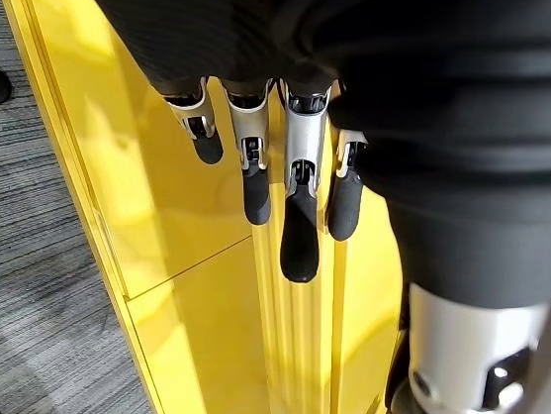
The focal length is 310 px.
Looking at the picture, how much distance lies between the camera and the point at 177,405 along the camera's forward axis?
1.785ft

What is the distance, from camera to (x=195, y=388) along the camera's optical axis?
1.864 feet

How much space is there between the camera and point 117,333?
657 mm

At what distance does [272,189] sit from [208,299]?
17.67 inches

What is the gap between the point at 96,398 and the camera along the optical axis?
2.114 feet

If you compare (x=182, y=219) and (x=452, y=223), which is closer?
(x=452, y=223)

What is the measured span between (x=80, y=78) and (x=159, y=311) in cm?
33.4

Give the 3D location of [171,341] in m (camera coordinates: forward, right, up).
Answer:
(0.507, -0.175, -0.226)

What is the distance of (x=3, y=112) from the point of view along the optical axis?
19.39 inches

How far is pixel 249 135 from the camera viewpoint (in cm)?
12.5

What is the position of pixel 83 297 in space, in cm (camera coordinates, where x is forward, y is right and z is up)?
(59.8, -37.8, -17.9)

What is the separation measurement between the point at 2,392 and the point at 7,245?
26.9 centimetres

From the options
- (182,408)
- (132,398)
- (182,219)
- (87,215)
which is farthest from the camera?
(132,398)

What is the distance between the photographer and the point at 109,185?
0.390 m

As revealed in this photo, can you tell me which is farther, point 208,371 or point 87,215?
point 208,371

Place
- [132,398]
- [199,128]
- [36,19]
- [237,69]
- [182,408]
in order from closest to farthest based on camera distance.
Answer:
1. [237,69]
2. [199,128]
3. [36,19]
4. [182,408]
5. [132,398]

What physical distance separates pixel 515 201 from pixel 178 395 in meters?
0.634

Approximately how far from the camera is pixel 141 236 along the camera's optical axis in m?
0.433

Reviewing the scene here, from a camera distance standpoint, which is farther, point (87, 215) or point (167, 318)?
point (167, 318)

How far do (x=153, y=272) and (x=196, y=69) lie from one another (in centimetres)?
42.9

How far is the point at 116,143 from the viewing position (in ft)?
1.279

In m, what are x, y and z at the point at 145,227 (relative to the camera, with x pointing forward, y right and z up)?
(0.434, -0.183, -0.029)

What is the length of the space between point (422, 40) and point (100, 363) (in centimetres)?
79.8
